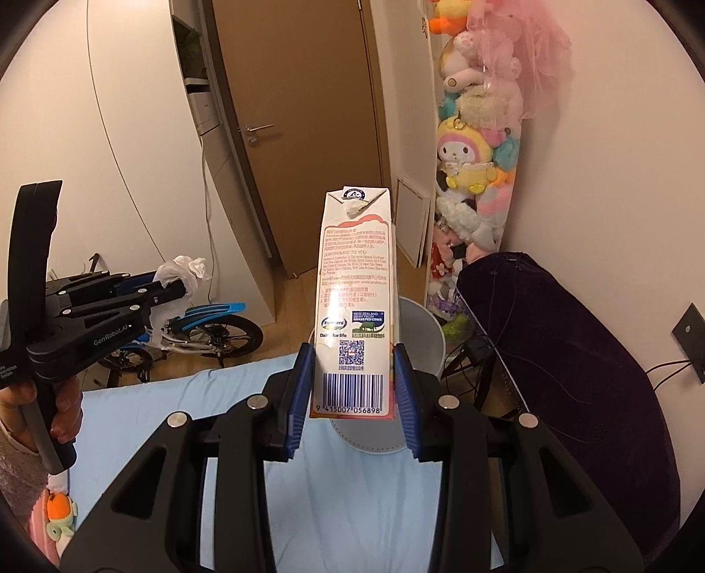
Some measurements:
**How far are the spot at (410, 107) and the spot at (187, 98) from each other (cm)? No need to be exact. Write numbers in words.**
one hundred nine centimetres

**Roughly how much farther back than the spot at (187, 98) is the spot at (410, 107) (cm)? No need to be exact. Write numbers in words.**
fifty-three centimetres

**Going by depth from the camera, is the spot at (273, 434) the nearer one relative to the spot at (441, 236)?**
yes

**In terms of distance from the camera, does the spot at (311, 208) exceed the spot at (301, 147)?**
yes

